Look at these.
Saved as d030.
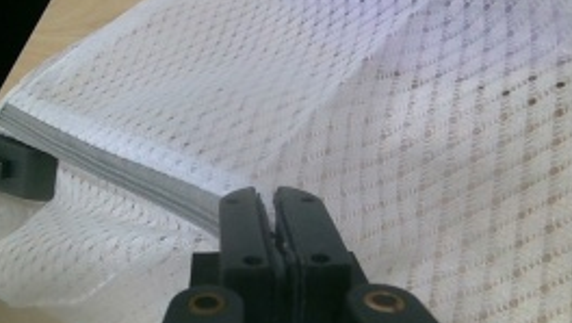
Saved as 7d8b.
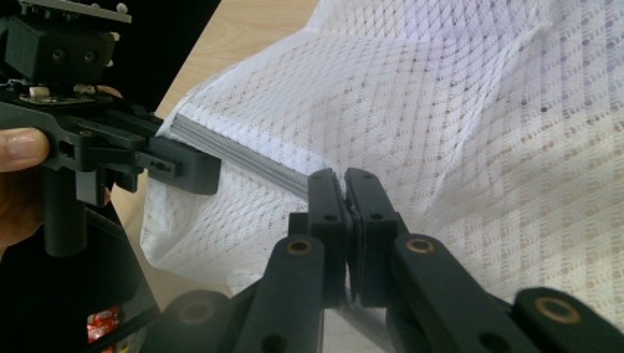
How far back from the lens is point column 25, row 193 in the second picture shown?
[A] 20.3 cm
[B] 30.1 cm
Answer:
[A] 20.3 cm
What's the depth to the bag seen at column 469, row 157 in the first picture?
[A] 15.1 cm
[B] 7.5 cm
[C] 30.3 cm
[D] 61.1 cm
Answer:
[A] 15.1 cm
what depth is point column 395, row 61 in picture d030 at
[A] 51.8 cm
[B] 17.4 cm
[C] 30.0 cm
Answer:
[B] 17.4 cm
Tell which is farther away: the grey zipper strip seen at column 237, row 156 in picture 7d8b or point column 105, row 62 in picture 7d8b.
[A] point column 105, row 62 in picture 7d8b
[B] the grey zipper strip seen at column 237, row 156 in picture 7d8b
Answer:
[A] point column 105, row 62 in picture 7d8b
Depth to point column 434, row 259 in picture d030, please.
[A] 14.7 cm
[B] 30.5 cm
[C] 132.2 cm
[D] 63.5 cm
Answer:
[A] 14.7 cm
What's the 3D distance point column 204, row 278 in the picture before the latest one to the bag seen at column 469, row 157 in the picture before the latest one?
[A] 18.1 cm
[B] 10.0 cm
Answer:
[B] 10.0 cm
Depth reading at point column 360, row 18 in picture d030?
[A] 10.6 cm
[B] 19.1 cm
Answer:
[B] 19.1 cm
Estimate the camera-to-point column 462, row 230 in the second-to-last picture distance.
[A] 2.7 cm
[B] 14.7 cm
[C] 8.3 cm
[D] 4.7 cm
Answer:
[B] 14.7 cm
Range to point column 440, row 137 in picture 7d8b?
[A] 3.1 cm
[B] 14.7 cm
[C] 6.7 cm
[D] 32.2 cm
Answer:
[B] 14.7 cm
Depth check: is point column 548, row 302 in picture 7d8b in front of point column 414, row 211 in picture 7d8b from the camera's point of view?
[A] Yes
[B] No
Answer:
[A] Yes
